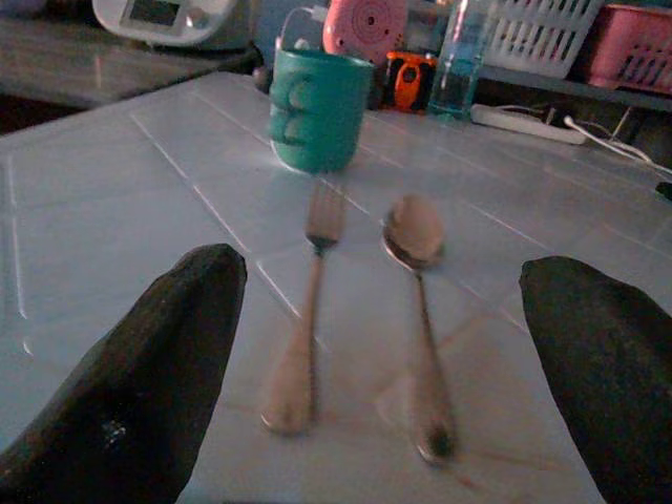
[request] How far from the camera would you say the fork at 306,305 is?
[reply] 20.5 cm
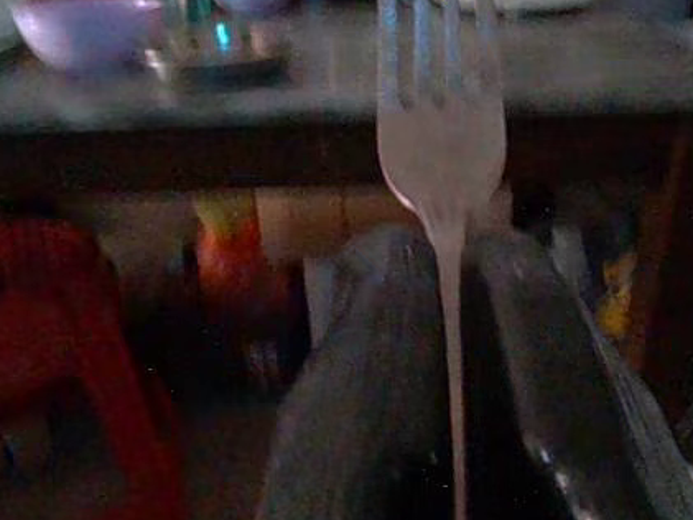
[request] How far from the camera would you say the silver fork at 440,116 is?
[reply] 11.2 cm
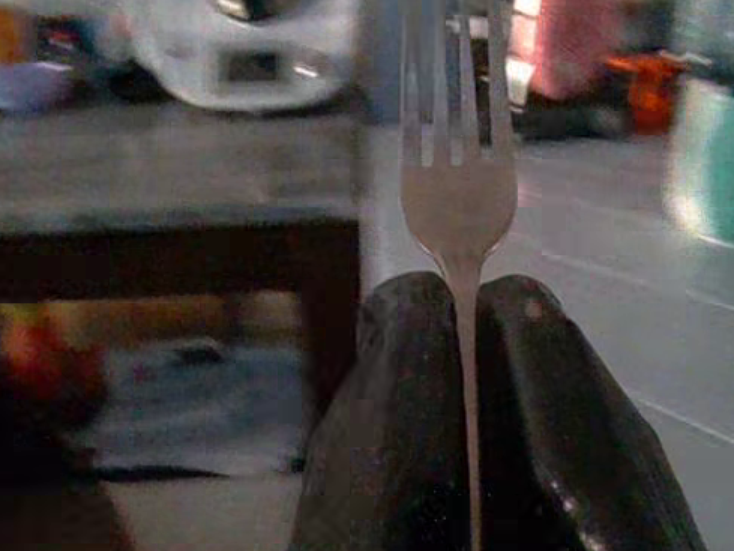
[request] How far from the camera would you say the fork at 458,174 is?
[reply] 11.7 cm
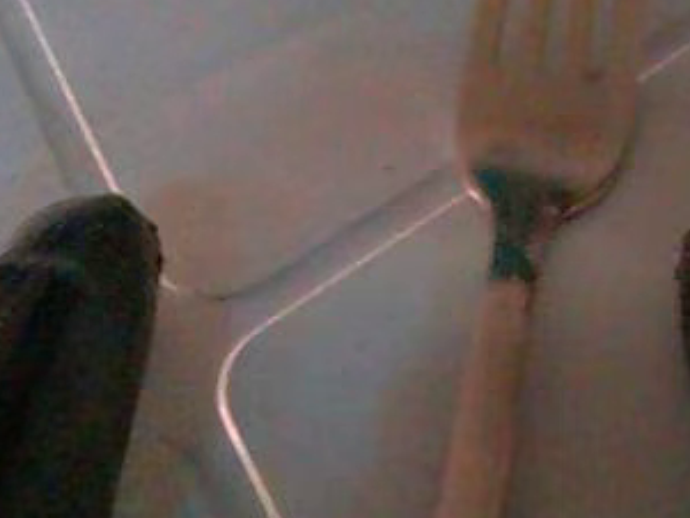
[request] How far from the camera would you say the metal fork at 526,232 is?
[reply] 11.1 cm
